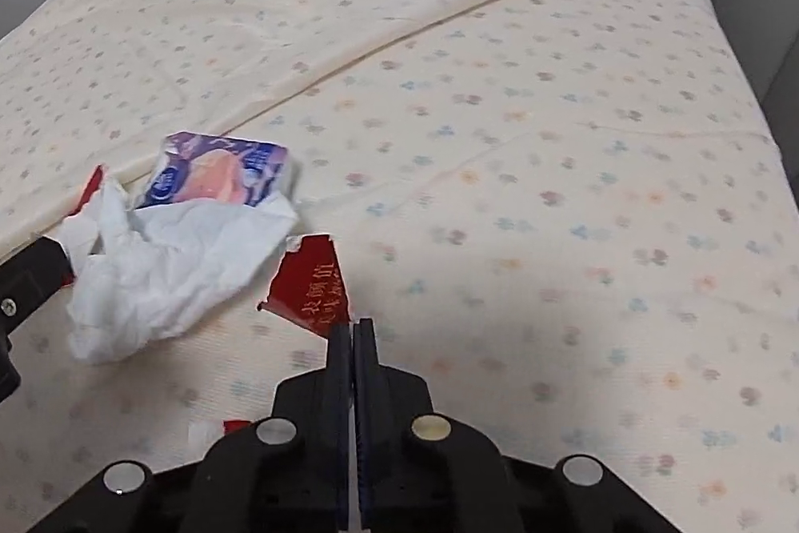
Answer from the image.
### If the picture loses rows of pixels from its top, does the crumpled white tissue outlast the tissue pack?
yes

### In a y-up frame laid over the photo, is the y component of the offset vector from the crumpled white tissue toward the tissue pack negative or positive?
positive

